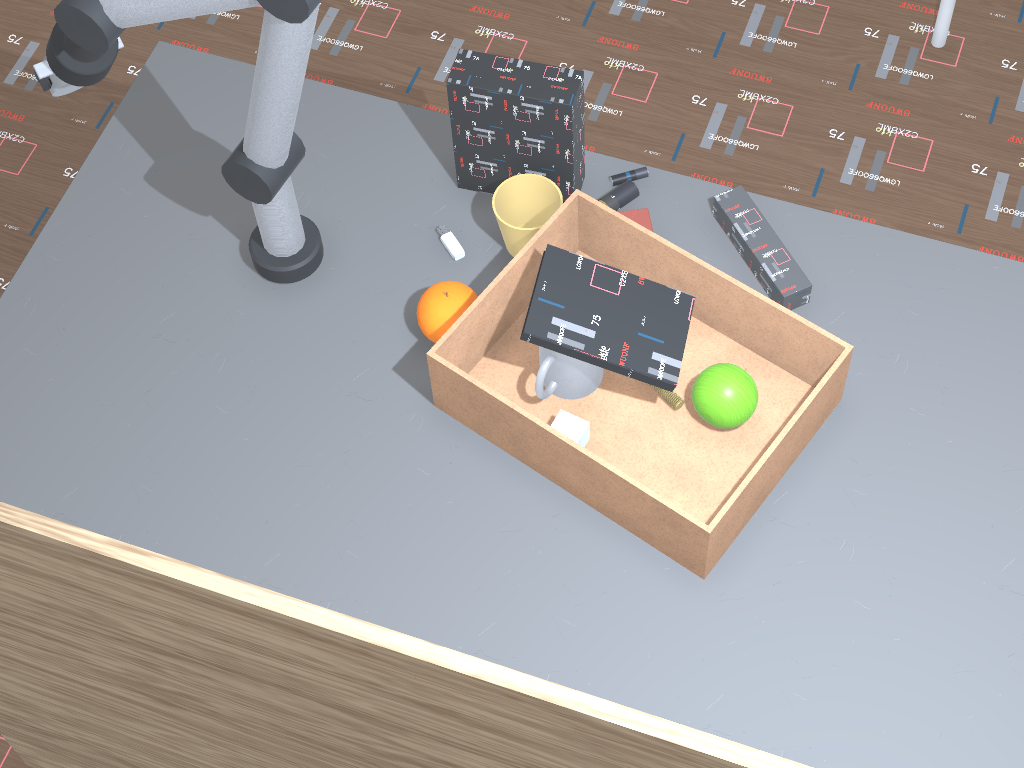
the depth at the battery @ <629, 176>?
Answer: The battery @ <629, 176> sits about 2.30 meters away.
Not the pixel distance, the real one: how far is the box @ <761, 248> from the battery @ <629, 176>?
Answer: Just about 0.22 meters.
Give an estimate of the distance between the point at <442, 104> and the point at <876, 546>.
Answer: My estimate is 1.70 meters.
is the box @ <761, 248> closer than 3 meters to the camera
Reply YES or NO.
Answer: YES
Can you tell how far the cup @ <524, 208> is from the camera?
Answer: I'd say 2.25 meters.
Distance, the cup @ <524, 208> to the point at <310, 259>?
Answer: Roughly 0.29 meters in a straight line.
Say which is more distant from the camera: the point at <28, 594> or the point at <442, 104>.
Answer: That would be the point at <442, 104>.
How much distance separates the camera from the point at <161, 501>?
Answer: Maybe 2.08 meters.
